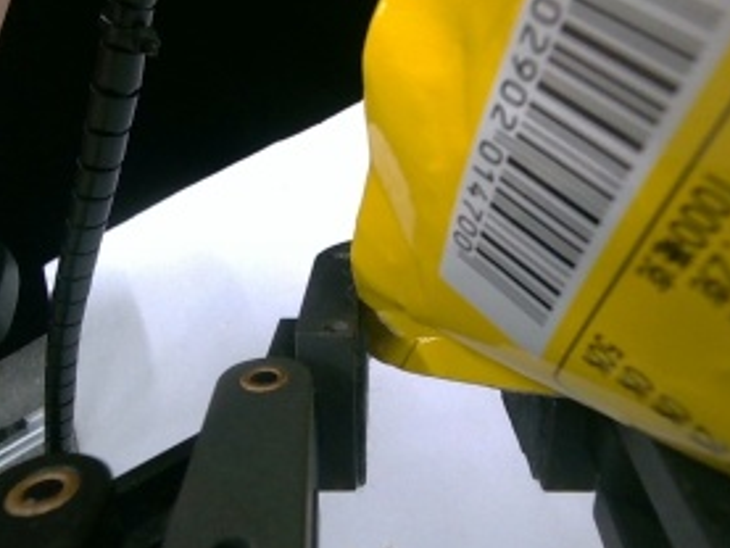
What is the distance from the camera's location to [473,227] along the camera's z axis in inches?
2.59

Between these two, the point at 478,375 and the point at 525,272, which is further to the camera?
the point at 478,375

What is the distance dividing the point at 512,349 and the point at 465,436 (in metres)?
0.169

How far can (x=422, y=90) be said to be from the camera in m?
0.065

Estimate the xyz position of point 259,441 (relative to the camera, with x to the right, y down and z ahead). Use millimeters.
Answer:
(-12, 19, 64)

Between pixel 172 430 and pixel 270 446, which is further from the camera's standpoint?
pixel 172 430

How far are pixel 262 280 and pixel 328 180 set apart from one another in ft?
0.288

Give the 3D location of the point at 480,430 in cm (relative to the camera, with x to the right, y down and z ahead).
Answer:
(4.6, 6.2, 22.7)

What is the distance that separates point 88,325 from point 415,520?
227 mm

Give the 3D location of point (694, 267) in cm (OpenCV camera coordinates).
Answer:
(2.9, -0.1, 4.9)

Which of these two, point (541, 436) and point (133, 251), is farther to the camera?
point (133, 251)

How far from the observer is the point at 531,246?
0.199 ft

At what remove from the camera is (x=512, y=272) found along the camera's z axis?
6.4 cm

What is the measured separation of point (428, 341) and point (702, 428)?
0.039 metres

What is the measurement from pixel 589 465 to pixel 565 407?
0.011 m

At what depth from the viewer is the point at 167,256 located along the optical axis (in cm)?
35.9

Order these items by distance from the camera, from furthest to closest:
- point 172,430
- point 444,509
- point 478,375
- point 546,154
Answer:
point 172,430, point 444,509, point 478,375, point 546,154

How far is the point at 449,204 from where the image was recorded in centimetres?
6.7

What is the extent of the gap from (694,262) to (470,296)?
0.027 m

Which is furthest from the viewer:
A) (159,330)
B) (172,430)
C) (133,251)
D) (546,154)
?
(133,251)

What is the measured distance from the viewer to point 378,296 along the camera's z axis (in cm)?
8.8

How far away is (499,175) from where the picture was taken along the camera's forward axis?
60 millimetres

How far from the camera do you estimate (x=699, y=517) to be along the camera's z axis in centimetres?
5.4
